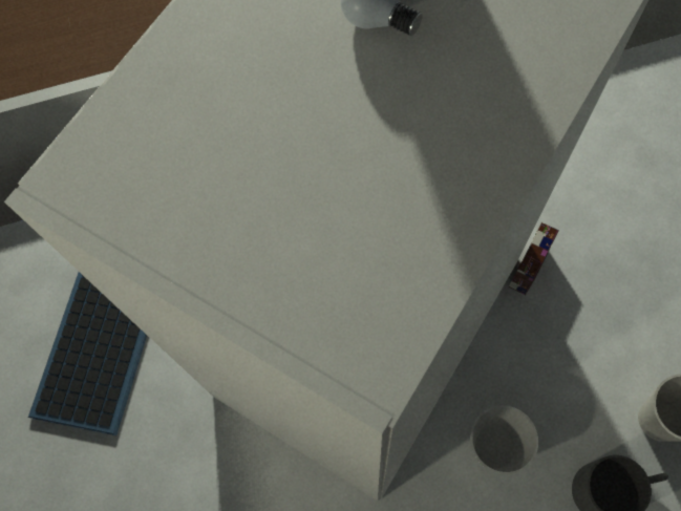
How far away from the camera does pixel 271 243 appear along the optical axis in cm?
46.9

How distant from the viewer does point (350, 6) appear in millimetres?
498

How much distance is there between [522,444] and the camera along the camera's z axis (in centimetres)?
103.5

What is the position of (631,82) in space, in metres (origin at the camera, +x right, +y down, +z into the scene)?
(0.488, -0.291, 1.269)

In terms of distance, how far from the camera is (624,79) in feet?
4.17

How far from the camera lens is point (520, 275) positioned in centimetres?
108.7

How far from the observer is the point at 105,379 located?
3.632ft

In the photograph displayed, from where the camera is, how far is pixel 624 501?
40.51 inches

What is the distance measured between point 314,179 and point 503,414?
648mm

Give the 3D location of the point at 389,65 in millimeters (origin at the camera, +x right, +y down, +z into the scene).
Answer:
(33, -128, 512)

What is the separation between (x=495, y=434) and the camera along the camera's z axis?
3.503 feet

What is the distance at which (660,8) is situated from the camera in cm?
139.9

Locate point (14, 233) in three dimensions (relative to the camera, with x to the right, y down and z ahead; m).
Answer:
(-0.515, -0.035, 1.215)

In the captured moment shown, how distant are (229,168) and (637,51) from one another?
1030 millimetres

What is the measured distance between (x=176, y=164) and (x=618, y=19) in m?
0.31

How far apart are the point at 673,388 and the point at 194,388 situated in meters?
0.67
